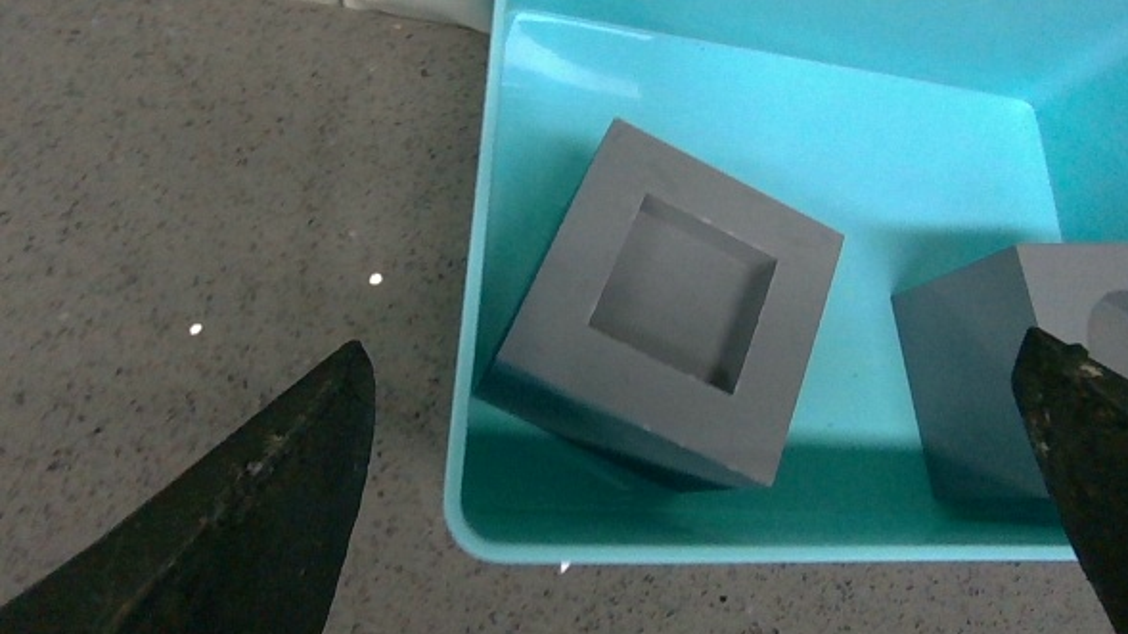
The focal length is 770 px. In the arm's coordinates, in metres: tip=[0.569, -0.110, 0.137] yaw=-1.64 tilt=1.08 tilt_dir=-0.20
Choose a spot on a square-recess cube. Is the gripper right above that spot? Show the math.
Square-recess cube: at (657, 347)
Where the gripper would land: (486, 559)
Gap right in the image ≈ 0.037 m
Gap up in the image ≈ 0.053 m
Image right, in the arm's axes = (cos(yaw), sin(yaw)) = (cos(-1.64), sin(-1.64)) = (-0.069, -0.998)
Image up, in the arm's axes = (-sin(yaw), cos(yaw)) = (0.998, -0.069)
Move = gap right × image right + gap up × image up = 0.037 × (-0.069, -0.998) + 0.053 × (0.998, -0.069) = (0.050, -0.041) m
New position = tip + move = (0.569, -0.110) + (0.050, -0.041) = (0.619, -0.151) m
Length of the move = √(0.050² + (-0.041)²) = 0.065 m
Lined up (within 0.02 m)? 0.065 ≥ 0.02, so no
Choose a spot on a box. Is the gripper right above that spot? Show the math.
Box: at (954, 89)
Where the gripper would land: (486, 559)
Gap right in the image ≈ 0.227 m
Gap up in the image ≈ 0.241 m
Image right, in the arm's axes = (cos(yaw), sin(yaw)) = (cos(-1.64), sin(-1.64)) = (-0.069, -0.998)
Image up, in the arm's axes = (-sin(yaw), cos(yaw)) = (0.998, -0.069)
Move = gap right × image right + gap up × image up = 0.227 × (-0.069, -0.998) + 0.241 × (0.998, -0.069) = (0.225, -0.243) m
New position = tip + move = (0.569, -0.110) + (0.225, -0.243) = (0.794, -0.353) m
Length of the move = √(0.225² + (-0.243)²) = 0.331 m
Lined up (within 0.02 m)? 0.331 ≥ 0.02, so no
